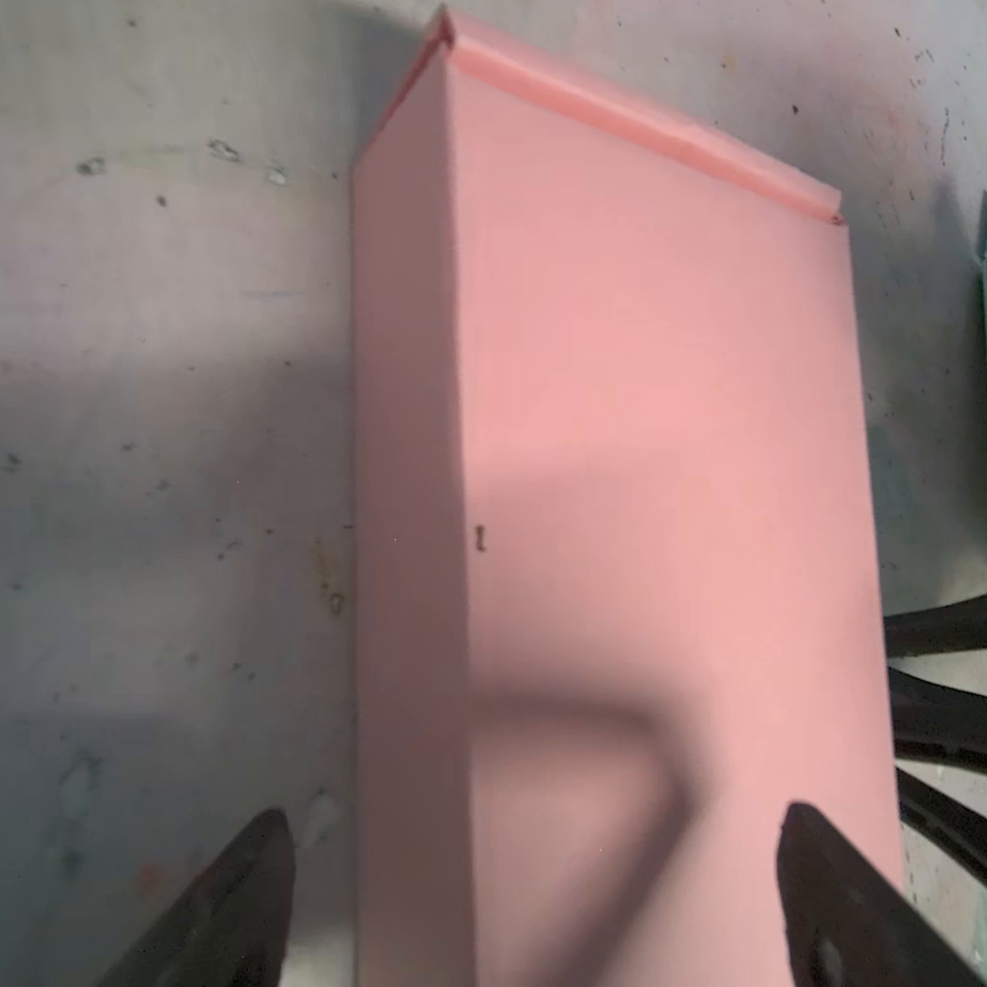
The paper box at 631,429 lies to the gripper's right.
Measured from the camera, the paper box at 631,429 is 109 millimetres away.
In the tool frame, the up-or-down offset from the tool line to the paper box at 631,429 is 43 millimetres up.
